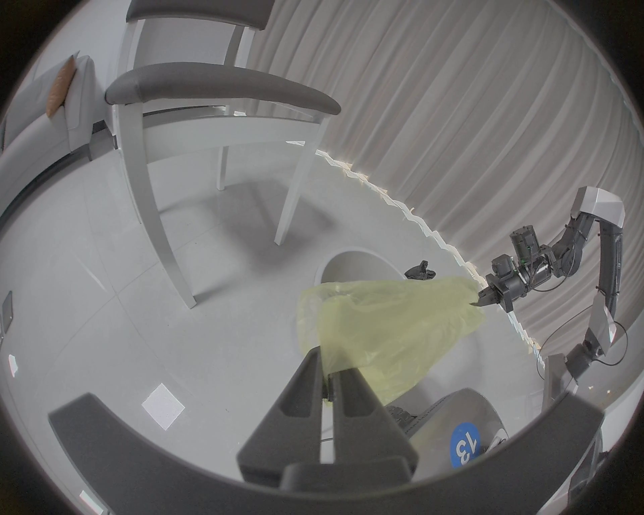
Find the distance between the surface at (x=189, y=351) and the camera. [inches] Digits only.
11.7

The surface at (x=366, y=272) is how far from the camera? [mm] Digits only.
393

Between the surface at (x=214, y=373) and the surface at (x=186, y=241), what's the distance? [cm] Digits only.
38.6

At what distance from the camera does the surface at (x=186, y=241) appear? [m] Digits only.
0.450

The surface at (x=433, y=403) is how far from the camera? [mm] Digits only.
427

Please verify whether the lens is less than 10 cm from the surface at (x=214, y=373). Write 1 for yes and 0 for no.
0

